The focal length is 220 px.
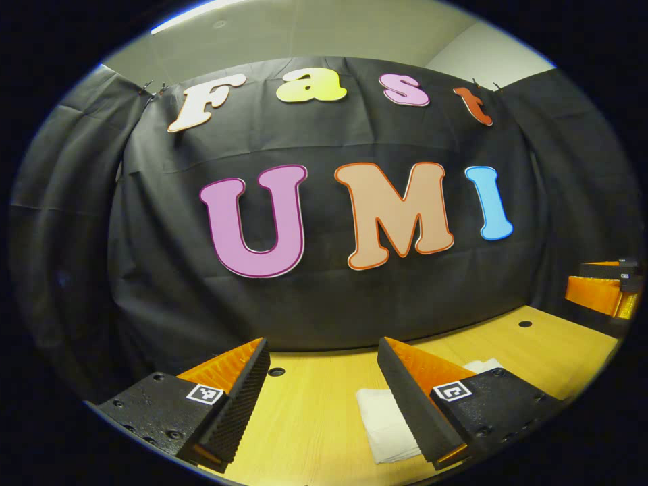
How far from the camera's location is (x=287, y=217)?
20.98 inches

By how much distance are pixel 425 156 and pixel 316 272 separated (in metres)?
0.472

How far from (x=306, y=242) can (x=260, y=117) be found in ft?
1.421

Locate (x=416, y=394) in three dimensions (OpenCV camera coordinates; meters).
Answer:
(0.040, 0.075, 0.065)

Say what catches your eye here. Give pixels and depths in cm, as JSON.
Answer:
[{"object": "pale yellow wooden tabletop", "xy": [311, 404], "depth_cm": 37.6}]

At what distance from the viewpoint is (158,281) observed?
535 millimetres

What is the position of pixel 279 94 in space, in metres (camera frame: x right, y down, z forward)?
(-0.134, -0.513, 0.498)

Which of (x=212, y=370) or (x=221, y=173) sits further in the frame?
(x=221, y=173)

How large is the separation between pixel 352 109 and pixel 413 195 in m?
0.329

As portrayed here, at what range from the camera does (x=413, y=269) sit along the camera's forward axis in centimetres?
56.0

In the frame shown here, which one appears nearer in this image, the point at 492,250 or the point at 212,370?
the point at 212,370

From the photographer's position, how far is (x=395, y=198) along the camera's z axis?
52.7 centimetres

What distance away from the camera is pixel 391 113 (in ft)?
1.587

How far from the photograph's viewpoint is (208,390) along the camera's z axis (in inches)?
2.34

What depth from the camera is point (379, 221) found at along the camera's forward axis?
1.752 feet

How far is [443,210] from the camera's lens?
1.766 feet

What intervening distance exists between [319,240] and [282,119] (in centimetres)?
40.4
